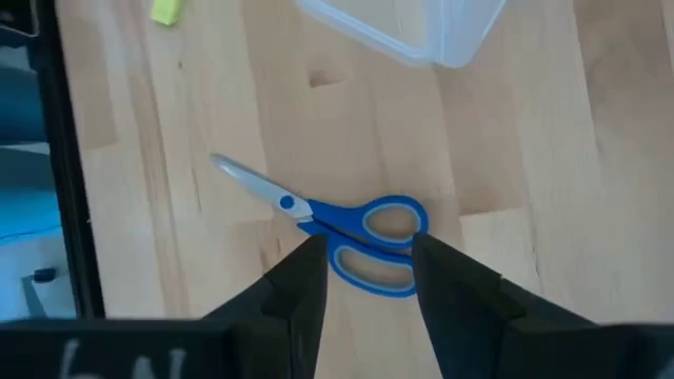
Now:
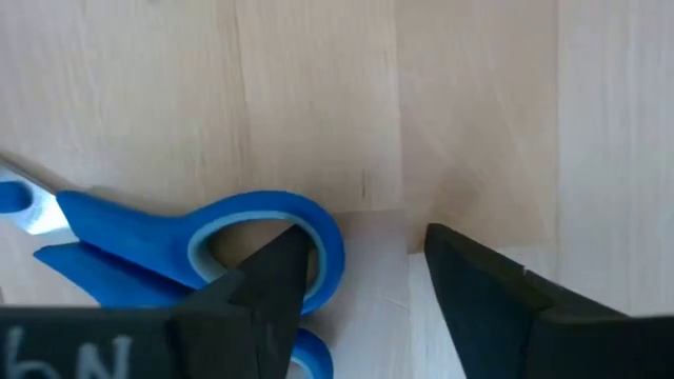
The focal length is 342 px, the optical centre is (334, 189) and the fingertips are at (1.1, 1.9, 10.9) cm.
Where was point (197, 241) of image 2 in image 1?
[366, 217]
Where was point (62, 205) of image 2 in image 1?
[309, 204]
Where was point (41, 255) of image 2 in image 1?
[300, 226]
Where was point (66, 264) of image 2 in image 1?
[311, 229]
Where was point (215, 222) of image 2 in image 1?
[373, 209]
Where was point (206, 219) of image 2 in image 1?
[369, 208]
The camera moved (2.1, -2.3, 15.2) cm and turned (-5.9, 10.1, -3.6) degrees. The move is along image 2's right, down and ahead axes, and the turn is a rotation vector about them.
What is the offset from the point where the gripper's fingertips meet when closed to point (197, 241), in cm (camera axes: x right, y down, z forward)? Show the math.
Same point in image 1: (366, 217)
Lens distortion: small
With the camera's turn undone = (366, 217) rotated by (5.9, -10.1, 3.6) degrees = (305, 182)
Shift in x = 305 - 197 = 108 px
Pixels from centre = 305 - 334 = -29 px
Depth = (focal length * move right - pixels from centre * move ahead) / shift = (342 * 2.1 - (-29) * 15.2) / 108 = (718.2 - (-440.8)) / 108 = 1159 / 108 = 10.7 cm
Right of the camera = (x - centre x) * depth / focal length = (197 - 334) * 10.7 / 342 = -4.3 cm
Down from the camera = (y - centre y) * depth / focal length = (241 - 189) * 10.7 / 342 = 1.6 cm
From the fingertips = (right, down, depth) - fingertips = (-4.3, 1.6, 10.7) - (1.1, 1.9, 10.9) = (-5.4, -0.3, -0.2) cm
Between the fingers? no
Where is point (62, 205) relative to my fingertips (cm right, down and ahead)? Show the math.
Same point in image 1: (309, 204)
Lens distortion: small
With the camera's turn undone = (309, 204) rotated by (5.9, -10.1, 3.6) degrees = (247, 165)
Shift in x = 247 - 62 = 185 px
Pixels from centre = 247 - 334 = -87 px
Depth = (focal length * move right - pixels from centre * move ahead) / shift = (342 * 2.1 - (-87) * 15.2) / 185 = (718.2 - (-1322.4)) / 185 = 2040.6 / 185 = 11.0 cm
Right of the camera: about -8.9 cm
Down from the camera: about 0.5 cm
From the fingertips = (right, down, depth) - fingertips = (-8.9, 0.5, 11.0) - (1.1, 1.9, 10.9) = (-10.0, -1.4, 0.1) cm
Between the fingers? no
